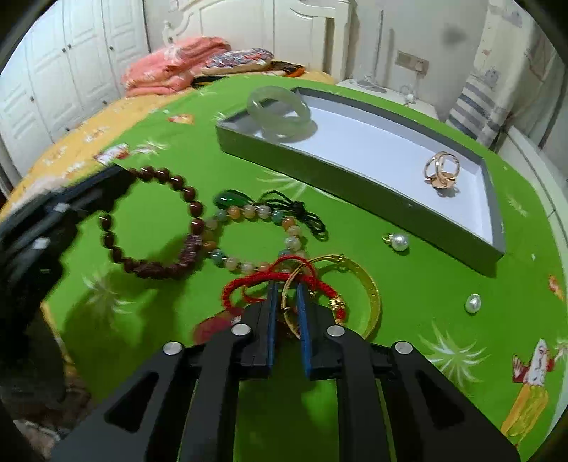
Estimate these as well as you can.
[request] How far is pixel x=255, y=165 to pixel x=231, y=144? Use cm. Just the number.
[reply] 3.4
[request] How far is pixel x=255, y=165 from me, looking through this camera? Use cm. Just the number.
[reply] 20.4
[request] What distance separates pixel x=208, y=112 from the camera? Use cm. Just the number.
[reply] 29.4
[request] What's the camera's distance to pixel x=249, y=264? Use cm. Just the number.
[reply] 13.6
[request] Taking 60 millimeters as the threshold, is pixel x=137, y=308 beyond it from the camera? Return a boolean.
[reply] true
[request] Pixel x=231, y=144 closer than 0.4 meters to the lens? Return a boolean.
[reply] true
